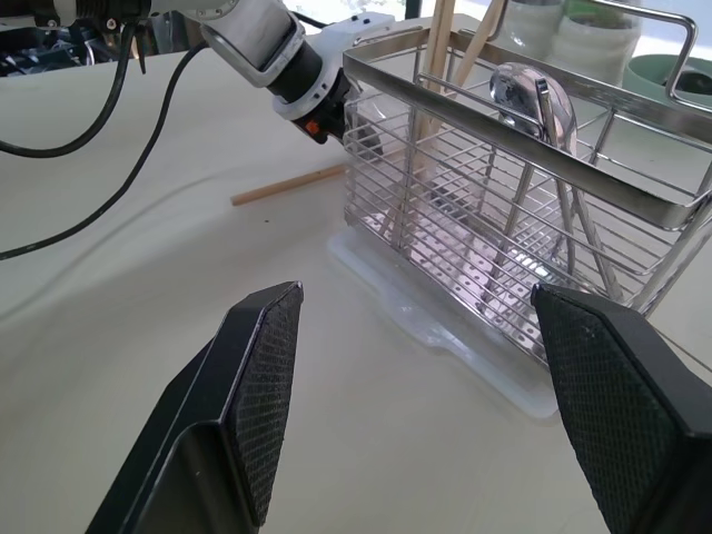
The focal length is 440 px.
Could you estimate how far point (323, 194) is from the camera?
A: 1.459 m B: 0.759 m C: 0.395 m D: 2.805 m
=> C
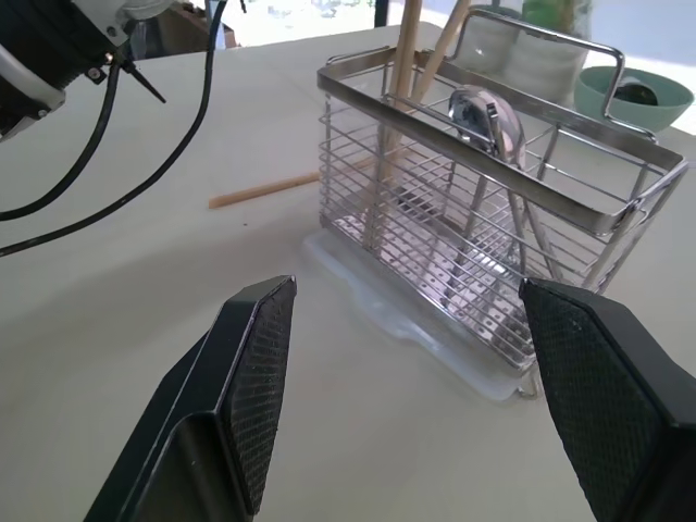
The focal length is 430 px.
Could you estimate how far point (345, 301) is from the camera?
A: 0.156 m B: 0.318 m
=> B
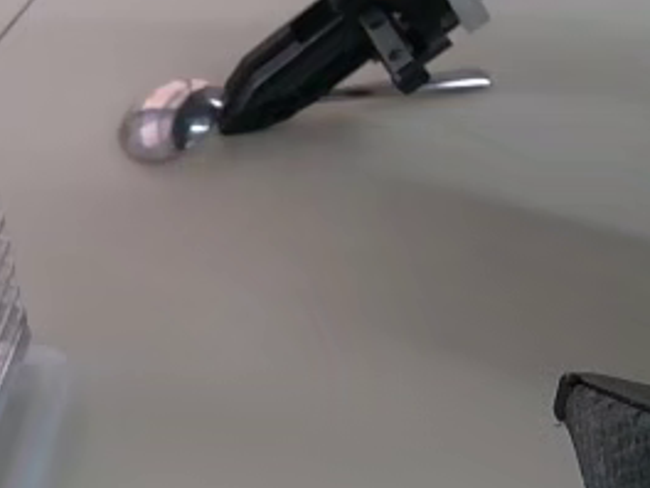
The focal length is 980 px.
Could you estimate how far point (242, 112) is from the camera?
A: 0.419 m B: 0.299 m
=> A
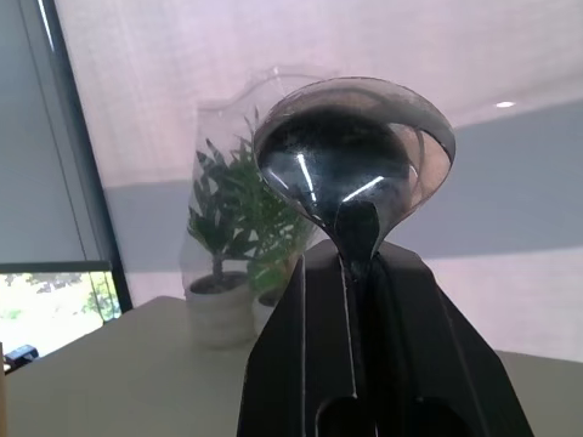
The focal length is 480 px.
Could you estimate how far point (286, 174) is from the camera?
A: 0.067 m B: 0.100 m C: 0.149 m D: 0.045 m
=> B
